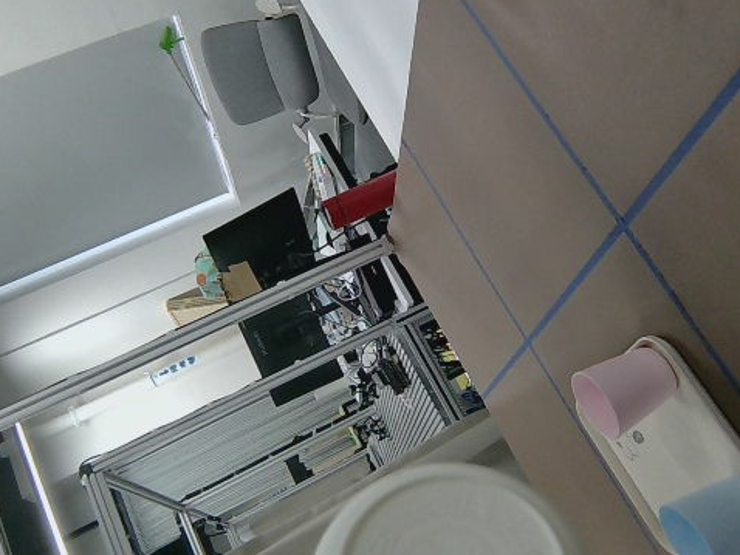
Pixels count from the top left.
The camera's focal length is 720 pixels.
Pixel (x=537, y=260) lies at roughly 36 inches from the camera.
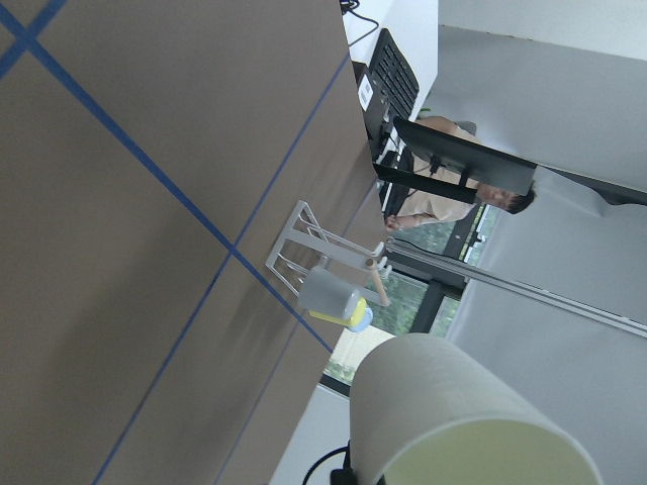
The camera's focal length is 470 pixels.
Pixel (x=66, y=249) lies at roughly 17 inches from the camera.
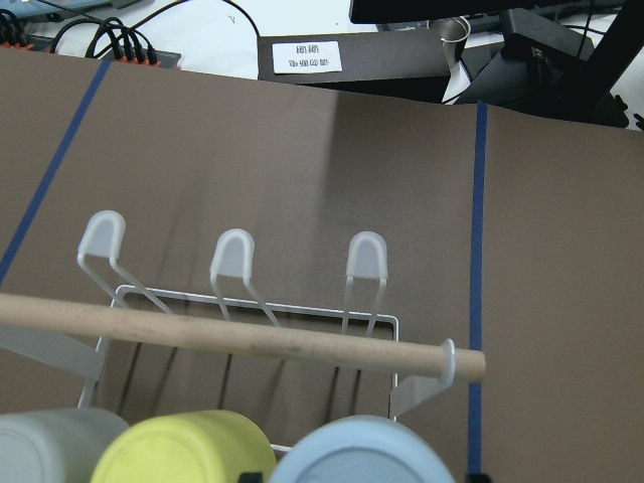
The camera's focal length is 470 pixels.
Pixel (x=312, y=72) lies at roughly 21 inches from the camera.
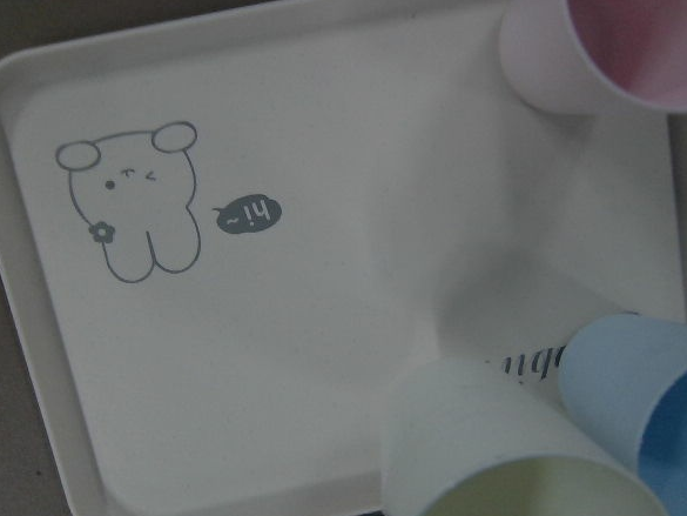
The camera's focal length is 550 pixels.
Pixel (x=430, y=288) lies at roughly 10 inches from the camera.
